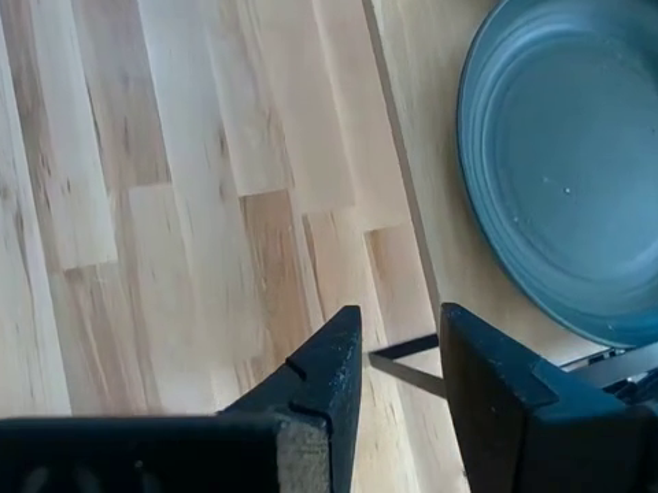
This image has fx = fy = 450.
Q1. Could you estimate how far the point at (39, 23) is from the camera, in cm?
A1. 32.6 centimeters

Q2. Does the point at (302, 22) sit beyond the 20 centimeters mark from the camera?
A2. yes

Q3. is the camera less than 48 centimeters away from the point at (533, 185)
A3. yes

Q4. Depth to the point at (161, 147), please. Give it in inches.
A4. 13.2 inches

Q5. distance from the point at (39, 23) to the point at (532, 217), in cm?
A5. 35.5 centimeters

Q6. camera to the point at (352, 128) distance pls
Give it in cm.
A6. 37.0 centimeters

